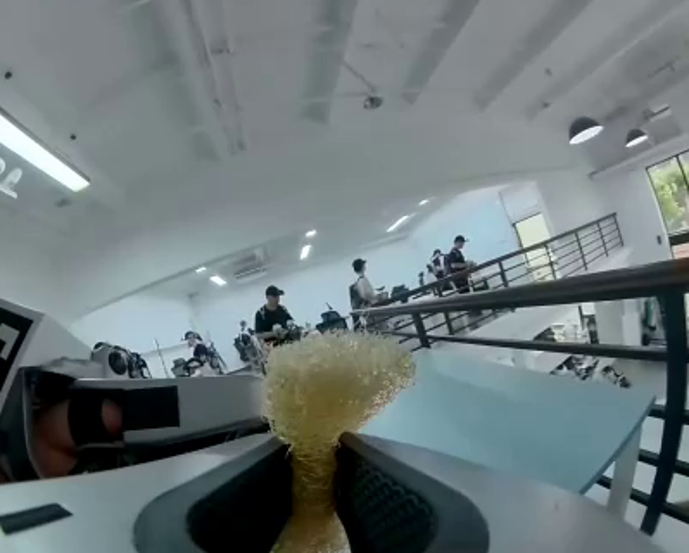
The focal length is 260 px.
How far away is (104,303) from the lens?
257.8 centimetres

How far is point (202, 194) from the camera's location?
301.4 cm

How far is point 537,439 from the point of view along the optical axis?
46.3 cm

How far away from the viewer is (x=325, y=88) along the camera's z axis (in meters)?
2.855

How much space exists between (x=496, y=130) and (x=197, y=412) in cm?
579.6

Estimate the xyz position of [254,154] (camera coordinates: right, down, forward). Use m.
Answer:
(-1.158, -1.655, 3.215)

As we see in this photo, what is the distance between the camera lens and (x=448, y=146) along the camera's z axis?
3.997m

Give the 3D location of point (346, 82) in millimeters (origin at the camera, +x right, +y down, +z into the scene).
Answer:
(74, -2369, 2834)

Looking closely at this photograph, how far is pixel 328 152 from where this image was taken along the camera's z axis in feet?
11.429

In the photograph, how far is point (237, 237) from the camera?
3.105 metres

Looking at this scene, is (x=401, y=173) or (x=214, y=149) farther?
(x=401, y=173)

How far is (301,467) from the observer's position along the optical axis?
0.283ft

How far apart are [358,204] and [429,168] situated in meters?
1.350

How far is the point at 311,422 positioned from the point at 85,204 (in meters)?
4.119

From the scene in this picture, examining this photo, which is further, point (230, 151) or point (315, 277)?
point (315, 277)

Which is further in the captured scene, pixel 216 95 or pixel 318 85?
pixel 318 85

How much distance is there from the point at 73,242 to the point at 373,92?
4.228 meters

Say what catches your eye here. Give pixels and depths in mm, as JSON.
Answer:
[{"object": "scrubber", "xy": [335, 377], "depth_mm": 86}]
